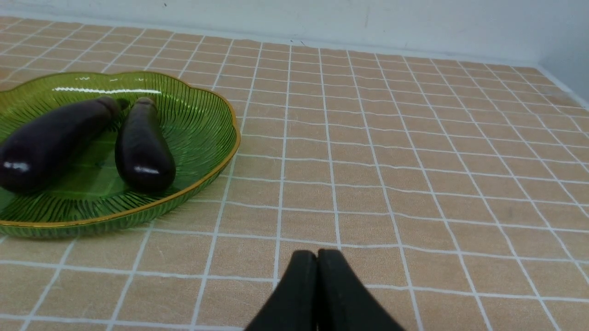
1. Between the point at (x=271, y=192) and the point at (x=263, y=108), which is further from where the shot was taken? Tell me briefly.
The point at (x=263, y=108), I'd say.
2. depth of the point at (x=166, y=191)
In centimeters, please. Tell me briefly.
The camera is 34.8 cm from the point at (x=166, y=191).
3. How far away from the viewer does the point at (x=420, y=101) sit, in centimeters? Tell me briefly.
Depth: 57.7 cm.
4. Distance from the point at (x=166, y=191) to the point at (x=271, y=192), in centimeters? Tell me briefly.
Close to 8.9 cm.
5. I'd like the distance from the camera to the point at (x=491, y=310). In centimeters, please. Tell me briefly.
That's 29.3 cm.
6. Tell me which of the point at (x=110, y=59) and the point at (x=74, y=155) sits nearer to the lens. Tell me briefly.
The point at (x=74, y=155) is nearer the lens.
